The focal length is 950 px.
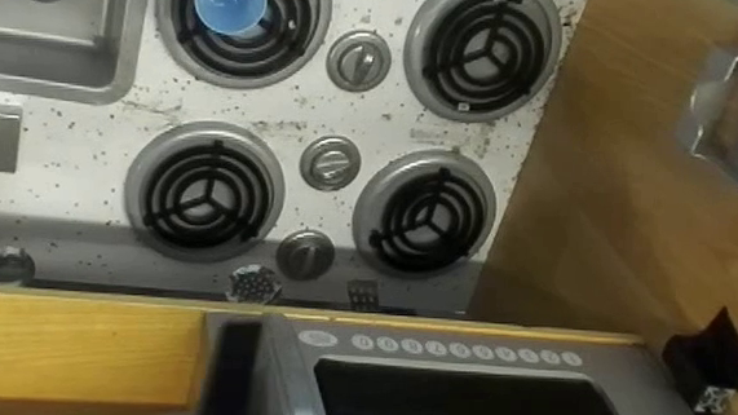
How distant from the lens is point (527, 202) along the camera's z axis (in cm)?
81.0

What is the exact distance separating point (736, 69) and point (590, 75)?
15.1 centimetres

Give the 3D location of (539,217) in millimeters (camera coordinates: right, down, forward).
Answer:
(143, 9, 793)

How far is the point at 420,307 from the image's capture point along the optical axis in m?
0.86

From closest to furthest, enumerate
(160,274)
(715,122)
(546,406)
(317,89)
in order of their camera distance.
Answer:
(546,406) → (715,122) → (317,89) → (160,274)

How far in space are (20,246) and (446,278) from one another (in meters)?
0.36

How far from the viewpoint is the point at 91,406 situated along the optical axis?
55.5cm

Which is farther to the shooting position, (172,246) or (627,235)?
(172,246)

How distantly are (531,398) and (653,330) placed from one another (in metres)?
0.14

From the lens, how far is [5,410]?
0.54 m

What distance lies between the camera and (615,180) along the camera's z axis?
712 millimetres

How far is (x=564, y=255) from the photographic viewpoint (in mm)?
761

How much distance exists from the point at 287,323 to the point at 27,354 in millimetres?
148

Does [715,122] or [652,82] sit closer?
[715,122]

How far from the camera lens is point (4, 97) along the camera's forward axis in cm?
69.8

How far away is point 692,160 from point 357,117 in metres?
0.26

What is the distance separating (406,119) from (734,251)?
0.28 m

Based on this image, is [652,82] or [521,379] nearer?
[521,379]

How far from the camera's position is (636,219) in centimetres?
68.8

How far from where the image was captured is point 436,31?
2.418 feet

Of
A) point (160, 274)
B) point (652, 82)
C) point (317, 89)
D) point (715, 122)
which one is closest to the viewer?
point (715, 122)

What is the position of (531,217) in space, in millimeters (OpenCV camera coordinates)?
(138, 9, 804)

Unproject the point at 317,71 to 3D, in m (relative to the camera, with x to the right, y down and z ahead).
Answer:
(-0.040, -0.104, 0.736)
